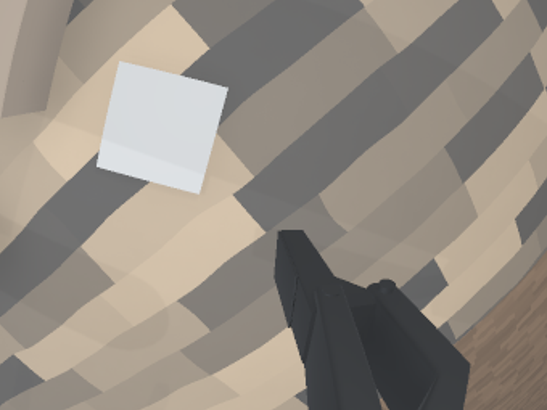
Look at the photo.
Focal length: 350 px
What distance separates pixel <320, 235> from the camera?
24.3 cm.
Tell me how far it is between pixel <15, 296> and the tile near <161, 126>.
18.6 cm.
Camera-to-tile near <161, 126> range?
19.8 cm.
